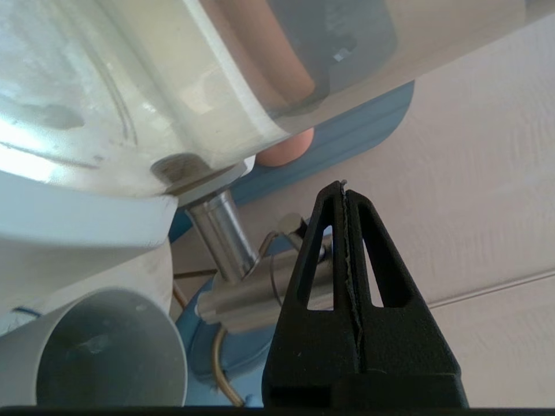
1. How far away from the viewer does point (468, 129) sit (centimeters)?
88.1 cm
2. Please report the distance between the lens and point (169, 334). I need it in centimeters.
19.2 cm
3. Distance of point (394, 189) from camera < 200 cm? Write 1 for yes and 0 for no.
1
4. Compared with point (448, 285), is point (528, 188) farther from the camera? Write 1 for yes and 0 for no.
0
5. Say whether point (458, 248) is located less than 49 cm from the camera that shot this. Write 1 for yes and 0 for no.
0
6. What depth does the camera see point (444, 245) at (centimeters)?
99.0 cm
